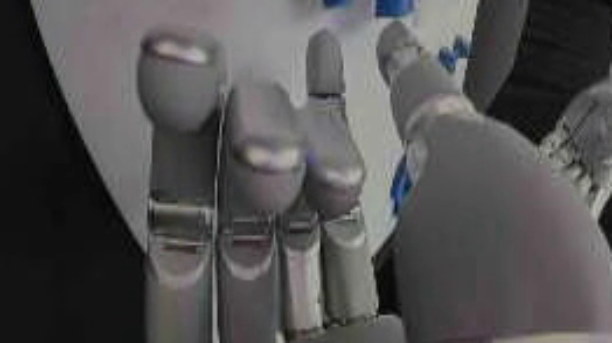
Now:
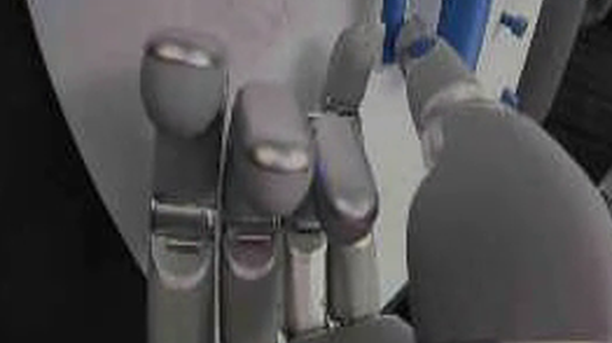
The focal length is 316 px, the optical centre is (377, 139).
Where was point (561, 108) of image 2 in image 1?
[524, 65]
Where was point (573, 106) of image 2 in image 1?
[536, 62]
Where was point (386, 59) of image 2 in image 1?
[329, 3]
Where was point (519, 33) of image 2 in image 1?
out of view
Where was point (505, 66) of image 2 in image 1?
[453, 14]
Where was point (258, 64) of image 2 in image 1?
[211, 13]
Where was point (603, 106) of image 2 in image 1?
[567, 59]
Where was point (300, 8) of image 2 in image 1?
out of view
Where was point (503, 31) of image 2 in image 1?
out of view
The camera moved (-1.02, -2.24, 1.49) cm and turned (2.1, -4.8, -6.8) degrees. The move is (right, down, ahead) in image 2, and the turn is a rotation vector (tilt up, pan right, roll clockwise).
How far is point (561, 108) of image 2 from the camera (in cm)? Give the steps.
In image 1: (524, 65)
Lens distortion: too large to triangulate
Depth ≈ 137.0 cm
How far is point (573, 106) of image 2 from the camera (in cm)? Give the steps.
In image 1: (536, 62)
Lens distortion: too large to triangulate
Depth ≈ 139.3 cm
